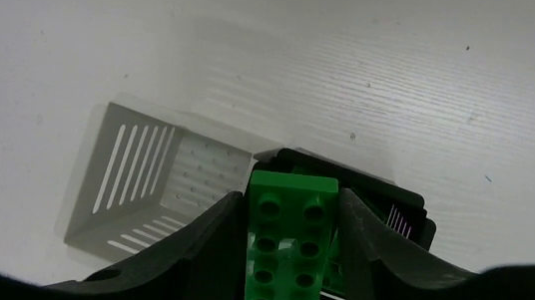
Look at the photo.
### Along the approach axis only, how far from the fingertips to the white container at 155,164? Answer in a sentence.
Along the gripper's pointing direction, the white container lies ahead of the fingertips by 0.078 metres.

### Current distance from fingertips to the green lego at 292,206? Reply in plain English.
Distance from the fingertips to the green lego at 292,206: 0.012 metres.

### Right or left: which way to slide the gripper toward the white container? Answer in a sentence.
The lateral correction needed for the white container is to the left.

